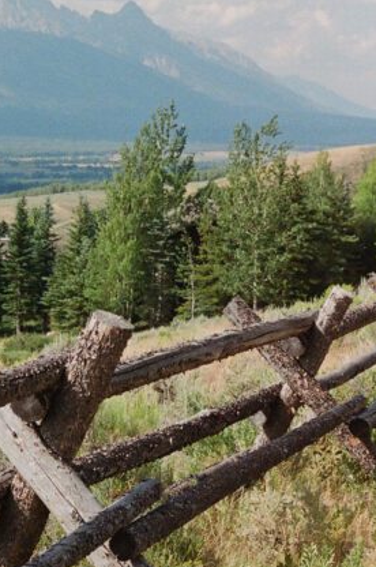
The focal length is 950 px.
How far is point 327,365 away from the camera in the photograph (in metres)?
10.8

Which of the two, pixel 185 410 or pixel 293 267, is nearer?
pixel 185 410

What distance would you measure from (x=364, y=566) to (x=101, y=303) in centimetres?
5841

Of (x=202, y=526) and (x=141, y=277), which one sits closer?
(x=202, y=526)

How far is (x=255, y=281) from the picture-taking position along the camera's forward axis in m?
59.1

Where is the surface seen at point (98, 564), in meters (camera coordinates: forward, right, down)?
(3.90, -0.37, 1.14)

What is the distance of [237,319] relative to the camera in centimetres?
623

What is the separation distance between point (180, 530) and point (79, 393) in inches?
61.1

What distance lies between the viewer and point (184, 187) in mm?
64971

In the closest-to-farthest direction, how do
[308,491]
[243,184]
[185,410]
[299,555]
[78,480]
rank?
1. [78,480]
2. [299,555]
3. [308,491]
4. [185,410]
5. [243,184]

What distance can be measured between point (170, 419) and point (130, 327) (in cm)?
364

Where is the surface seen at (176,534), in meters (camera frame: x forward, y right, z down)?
(4.93, -0.07, 1.28)

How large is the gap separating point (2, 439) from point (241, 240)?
55.4 metres

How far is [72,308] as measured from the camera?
236 ft

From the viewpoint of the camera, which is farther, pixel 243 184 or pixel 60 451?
pixel 243 184

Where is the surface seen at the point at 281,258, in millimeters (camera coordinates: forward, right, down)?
(58329, 5605, -1542)

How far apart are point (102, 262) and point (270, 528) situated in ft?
189

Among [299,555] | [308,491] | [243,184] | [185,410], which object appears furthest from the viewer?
[243,184]

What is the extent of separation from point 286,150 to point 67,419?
5559cm

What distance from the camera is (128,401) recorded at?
800cm

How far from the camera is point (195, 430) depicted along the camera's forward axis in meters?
5.01

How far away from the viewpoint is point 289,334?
237 inches

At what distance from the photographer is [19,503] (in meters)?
3.84
